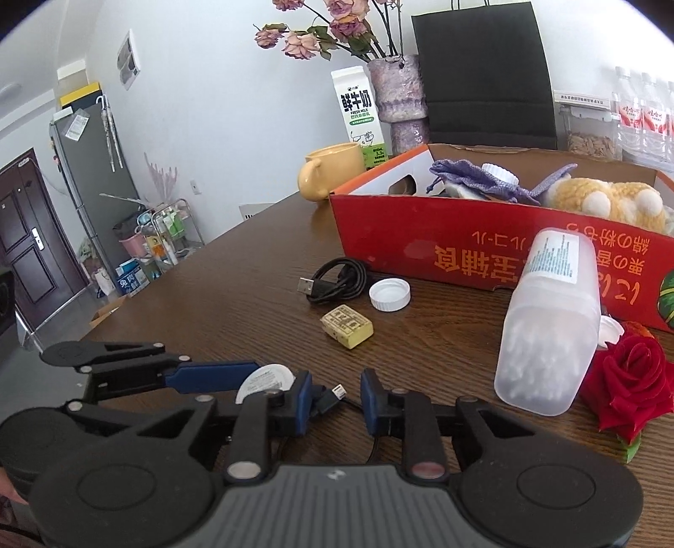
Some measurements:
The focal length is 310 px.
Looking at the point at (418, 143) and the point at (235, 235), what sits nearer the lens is the point at (235, 235).
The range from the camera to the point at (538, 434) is 62 mm.
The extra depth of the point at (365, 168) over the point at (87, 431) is 394 mm.
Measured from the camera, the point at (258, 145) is 1023 mm away.
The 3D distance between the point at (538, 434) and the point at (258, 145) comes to 1193 mm.
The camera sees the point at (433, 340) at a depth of 190 mm.
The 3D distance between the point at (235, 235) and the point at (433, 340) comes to 377 mm.
